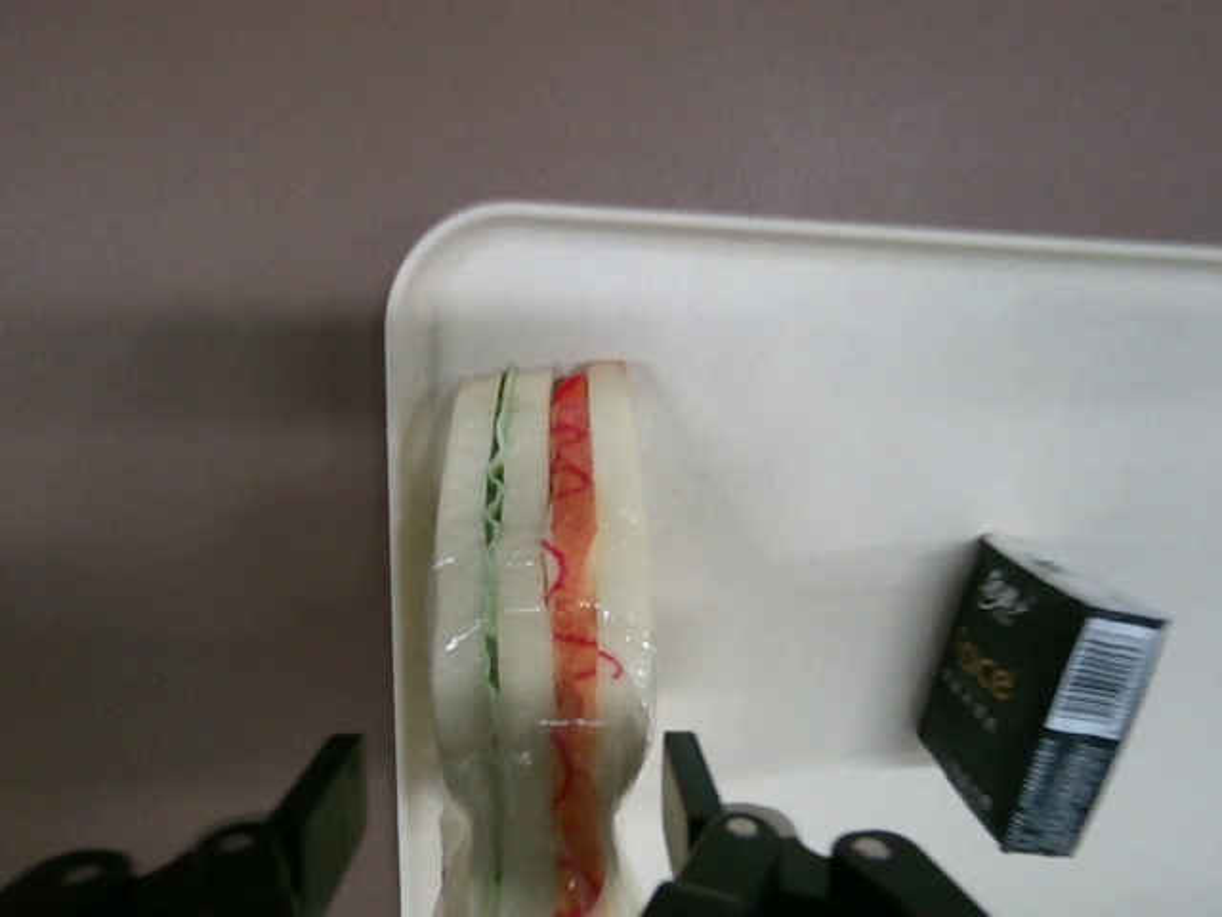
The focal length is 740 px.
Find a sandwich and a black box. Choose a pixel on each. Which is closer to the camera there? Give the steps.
Sandwich: at (545, 631), depth ≈ 16.4 cm
Black box: at (1039, 692), depth ≈ 19.1 cm
Comparison: 16.4 < 19.1
Closer: sandwich
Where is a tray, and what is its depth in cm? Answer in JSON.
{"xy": [802, 383], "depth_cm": 21.5}
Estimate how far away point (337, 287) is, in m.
0.204
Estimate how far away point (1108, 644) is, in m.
0.181
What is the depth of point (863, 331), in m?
0.212
